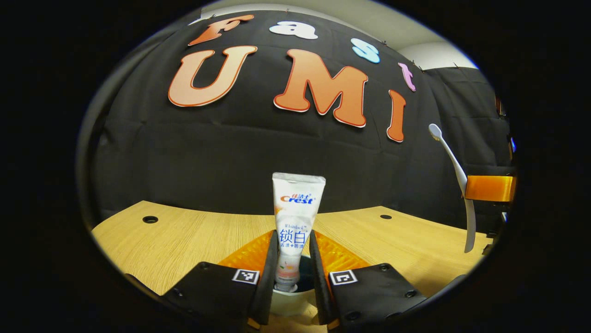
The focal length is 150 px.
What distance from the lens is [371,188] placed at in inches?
26.93

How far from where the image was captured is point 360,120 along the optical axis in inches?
21.46

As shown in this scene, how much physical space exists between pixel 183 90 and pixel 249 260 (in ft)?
1.83

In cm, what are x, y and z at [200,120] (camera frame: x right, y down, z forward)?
(-29.6, -17.3, 36.9)

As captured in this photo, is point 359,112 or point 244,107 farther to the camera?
point 359,112

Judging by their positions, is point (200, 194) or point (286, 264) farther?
point (200, 194)

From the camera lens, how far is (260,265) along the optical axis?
0.264ft

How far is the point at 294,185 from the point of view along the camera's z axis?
4.38 inches

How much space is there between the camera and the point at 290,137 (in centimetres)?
48.0

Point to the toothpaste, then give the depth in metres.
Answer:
[295,217], 0.115 metres

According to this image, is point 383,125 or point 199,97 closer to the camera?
point 199,97

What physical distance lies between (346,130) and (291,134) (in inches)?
8.91

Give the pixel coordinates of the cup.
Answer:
[288, 303]

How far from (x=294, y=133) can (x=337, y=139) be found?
171 millimetres

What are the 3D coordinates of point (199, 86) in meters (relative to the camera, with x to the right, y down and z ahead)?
(-0.316, -0.312, 0.334)

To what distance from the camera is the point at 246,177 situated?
1.536 feet

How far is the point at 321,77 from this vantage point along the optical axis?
446mm

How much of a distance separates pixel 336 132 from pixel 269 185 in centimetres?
32.7

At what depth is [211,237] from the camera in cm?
28.2
